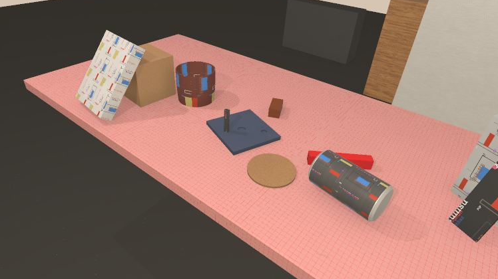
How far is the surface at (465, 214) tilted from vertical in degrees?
21

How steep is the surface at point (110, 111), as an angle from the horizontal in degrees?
90

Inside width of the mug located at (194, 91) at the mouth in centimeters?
9.1

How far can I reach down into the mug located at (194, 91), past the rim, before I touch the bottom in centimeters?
7.7

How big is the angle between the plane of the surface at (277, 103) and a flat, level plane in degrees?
0

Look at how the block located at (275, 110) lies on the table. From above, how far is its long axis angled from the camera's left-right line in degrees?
77

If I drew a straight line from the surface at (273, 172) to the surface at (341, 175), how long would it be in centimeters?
12.9

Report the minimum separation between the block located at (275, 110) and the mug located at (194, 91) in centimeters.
14.5

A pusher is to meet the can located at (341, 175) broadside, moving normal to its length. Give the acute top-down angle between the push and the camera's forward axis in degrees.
47

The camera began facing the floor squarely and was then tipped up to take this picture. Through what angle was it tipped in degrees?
54

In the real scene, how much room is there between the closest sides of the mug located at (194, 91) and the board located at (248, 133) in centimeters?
7.4

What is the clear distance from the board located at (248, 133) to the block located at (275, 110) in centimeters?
2.9

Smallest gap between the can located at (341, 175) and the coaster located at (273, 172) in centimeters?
2.7

